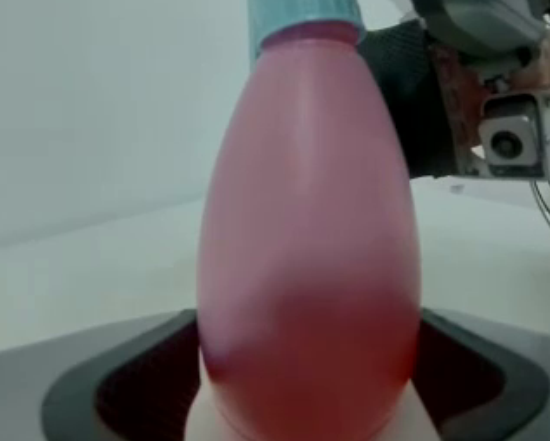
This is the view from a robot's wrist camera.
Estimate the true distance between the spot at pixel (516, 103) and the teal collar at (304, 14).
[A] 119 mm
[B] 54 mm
[A]
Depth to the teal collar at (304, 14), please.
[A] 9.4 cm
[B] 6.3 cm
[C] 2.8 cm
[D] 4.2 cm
[B]
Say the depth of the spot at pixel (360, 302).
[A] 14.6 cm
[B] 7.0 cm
[B]
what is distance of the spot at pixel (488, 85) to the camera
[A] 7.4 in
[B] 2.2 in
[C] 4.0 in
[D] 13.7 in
[C]
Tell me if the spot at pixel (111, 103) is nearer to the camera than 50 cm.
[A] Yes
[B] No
[A]
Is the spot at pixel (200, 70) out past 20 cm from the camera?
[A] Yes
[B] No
[A]
